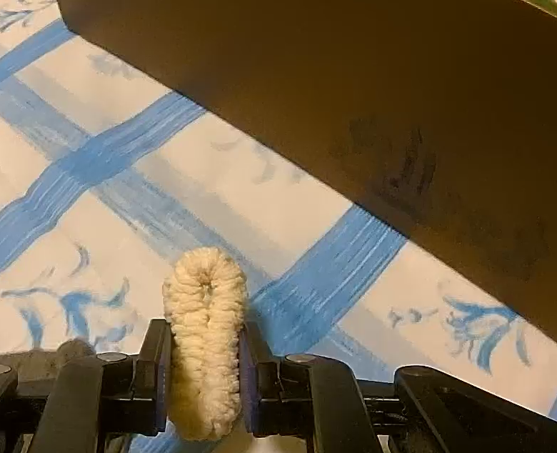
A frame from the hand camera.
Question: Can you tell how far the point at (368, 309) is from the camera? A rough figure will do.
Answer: ~198 mm

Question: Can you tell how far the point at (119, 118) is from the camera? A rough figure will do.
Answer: ~257 mm

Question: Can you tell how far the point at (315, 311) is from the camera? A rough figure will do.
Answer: ~197 mm

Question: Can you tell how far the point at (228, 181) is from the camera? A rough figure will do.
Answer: ~233 mm

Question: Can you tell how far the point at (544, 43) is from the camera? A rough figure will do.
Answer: ~120 mm

